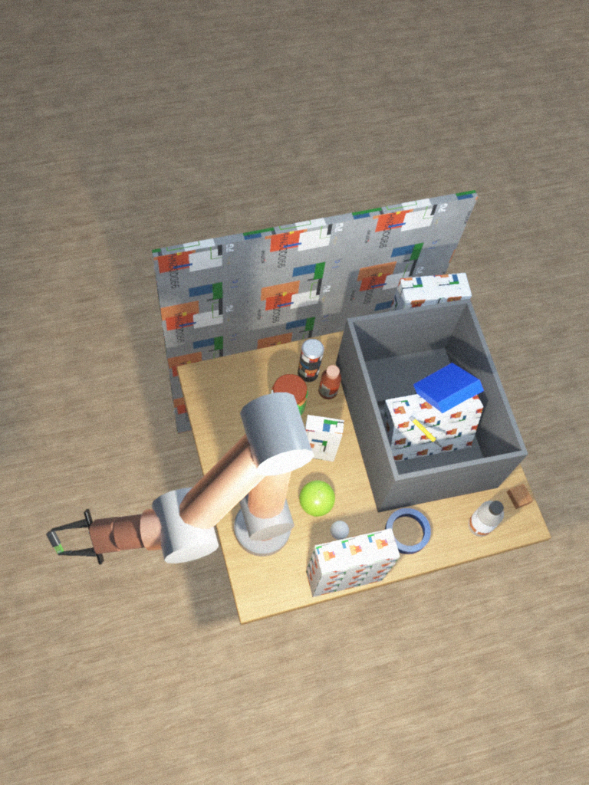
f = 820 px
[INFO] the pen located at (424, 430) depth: 1.82 m
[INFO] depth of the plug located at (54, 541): 1.52 m
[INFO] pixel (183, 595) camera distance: 2.43 m
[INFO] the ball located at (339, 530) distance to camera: 1.84 m
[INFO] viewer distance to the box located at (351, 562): 1.63 m
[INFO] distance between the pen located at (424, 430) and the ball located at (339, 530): 0.29 m
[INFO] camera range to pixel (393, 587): 2.49 m
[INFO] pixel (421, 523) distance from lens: 1.89 m
